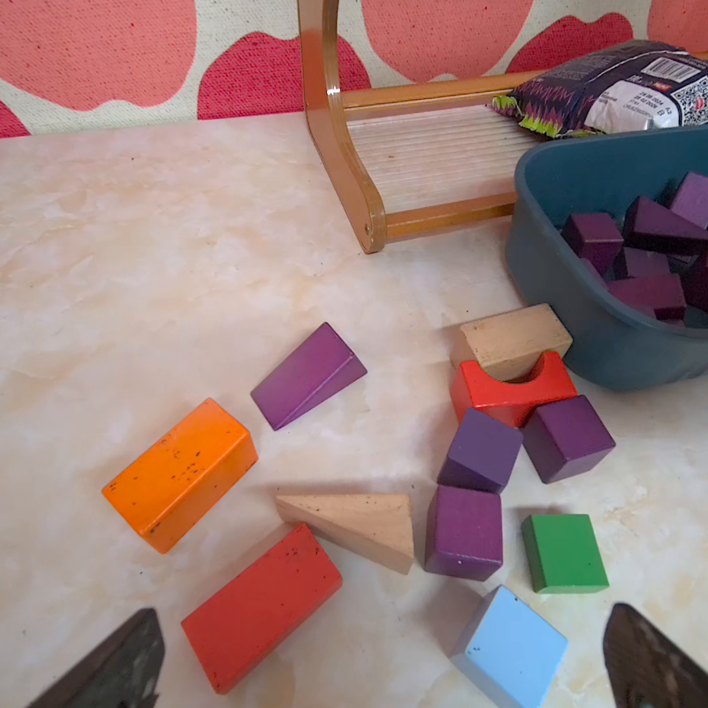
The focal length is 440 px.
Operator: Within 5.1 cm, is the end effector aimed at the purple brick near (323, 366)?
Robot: Yes.
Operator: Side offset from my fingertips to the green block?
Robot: 8.4 cm to the right.
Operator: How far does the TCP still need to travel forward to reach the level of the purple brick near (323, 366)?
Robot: 15.5 cm.
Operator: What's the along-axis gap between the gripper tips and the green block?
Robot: 8.4 cm.
